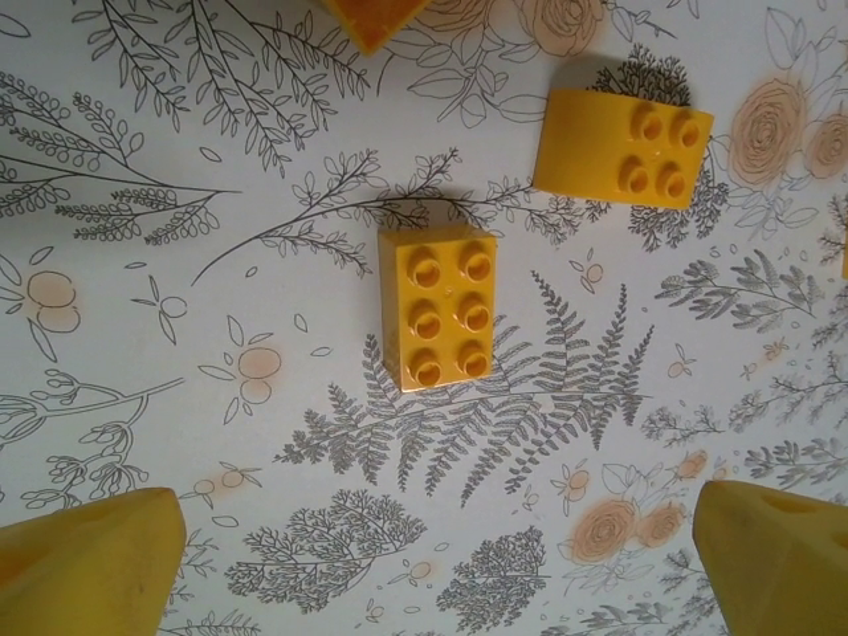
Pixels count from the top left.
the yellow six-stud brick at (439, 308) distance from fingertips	7.3 cm
